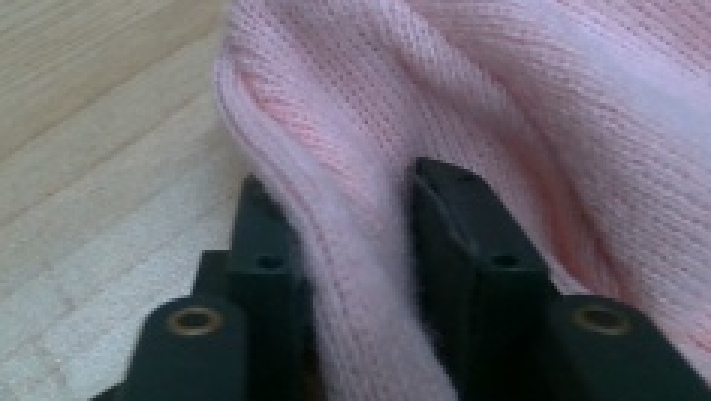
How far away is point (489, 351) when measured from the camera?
8.1cm

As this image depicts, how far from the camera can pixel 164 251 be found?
114mm

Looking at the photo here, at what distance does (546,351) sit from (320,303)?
0.090 feet

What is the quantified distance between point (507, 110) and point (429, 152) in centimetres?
1.4

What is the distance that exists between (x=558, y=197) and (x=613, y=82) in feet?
0.063

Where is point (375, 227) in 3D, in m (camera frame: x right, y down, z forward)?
(0.003, 0.004, 0.095)

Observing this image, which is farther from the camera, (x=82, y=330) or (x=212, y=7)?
(x=212, y=7)

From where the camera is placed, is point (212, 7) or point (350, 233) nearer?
point (350, 233)

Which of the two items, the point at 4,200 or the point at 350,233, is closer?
the point at 350,233

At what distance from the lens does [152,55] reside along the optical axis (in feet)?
0.409

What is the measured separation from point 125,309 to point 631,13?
0.318 ft

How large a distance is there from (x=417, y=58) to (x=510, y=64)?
0.014m

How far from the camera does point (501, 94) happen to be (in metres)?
0.101

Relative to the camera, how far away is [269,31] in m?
0.097

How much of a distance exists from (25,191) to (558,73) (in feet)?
0.300

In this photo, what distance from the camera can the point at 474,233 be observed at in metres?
0.085

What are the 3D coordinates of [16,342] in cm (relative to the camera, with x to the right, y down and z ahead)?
(-5.7, 2.4, 10.5)

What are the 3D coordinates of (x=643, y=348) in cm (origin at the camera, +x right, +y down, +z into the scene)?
(2.9, 1.5, 7.0)

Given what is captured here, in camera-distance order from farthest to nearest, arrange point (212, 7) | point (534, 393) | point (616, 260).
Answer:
point (212, 7)
point (616, 260)
point (534, 393)

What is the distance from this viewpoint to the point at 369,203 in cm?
9.6

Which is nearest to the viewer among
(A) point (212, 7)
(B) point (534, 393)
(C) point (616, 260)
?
(B) point (534, 393)

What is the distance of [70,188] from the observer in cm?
11.4

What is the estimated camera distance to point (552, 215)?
0.108 meters
